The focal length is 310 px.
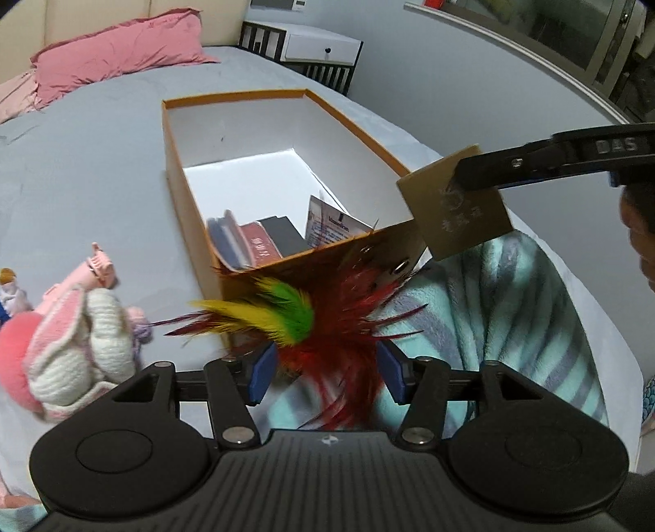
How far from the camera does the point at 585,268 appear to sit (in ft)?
3.365

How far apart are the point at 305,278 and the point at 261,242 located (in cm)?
4.6

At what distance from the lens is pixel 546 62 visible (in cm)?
77.2

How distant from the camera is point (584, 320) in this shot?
42.3 centimetres

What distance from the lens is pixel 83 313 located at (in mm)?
165

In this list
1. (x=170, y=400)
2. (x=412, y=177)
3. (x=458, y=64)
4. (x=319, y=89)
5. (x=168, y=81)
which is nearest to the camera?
(x=170, y=400)

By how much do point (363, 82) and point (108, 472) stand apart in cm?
176.8

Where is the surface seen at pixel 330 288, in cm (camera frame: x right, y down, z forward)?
(0.1, 1.1, 22.3)

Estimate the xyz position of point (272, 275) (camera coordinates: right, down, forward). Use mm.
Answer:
(-36, 1, 189)

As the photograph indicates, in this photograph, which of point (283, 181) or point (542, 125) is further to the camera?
point (542, 125)

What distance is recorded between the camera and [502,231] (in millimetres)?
164

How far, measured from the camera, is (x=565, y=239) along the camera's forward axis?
41.72 inches

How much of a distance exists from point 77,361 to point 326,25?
1943 mm

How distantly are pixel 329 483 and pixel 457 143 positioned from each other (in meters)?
1.507

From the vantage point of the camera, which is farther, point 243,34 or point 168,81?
point 243,34

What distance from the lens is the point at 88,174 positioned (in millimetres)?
355

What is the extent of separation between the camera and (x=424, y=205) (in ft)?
0.597

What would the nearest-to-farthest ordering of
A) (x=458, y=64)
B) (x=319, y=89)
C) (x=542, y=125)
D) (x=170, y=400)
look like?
(x=170, y=400)
(x=319, y=89)
(x=542, y=125)
(x=458, y=64)

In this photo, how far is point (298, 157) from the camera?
0.472 m

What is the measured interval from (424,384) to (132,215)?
38.6cm

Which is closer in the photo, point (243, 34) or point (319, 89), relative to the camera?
point (319, 89)

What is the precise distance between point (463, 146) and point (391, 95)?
464 mm

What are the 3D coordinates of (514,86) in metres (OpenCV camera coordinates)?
(0.793, -0.802, 0.944)
